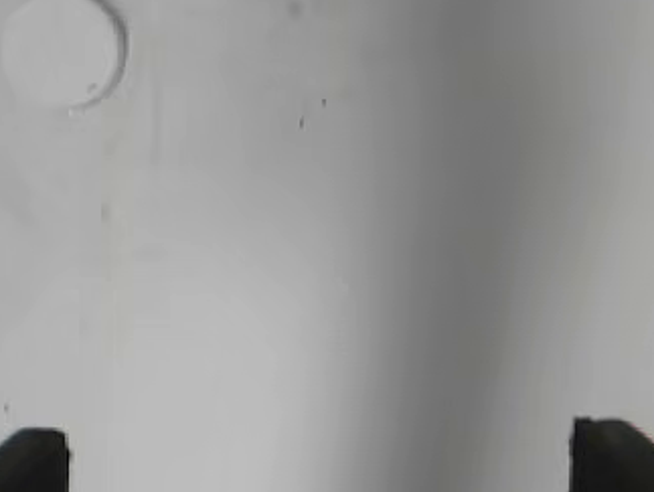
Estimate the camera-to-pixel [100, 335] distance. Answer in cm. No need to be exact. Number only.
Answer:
35
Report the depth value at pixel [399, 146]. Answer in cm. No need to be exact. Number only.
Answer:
34
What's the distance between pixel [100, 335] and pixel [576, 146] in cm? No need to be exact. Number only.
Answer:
18
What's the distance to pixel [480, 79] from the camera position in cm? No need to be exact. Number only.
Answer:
34
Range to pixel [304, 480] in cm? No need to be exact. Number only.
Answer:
35
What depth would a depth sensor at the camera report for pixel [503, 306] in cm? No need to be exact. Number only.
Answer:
34
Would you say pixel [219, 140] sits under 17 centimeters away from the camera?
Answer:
No.
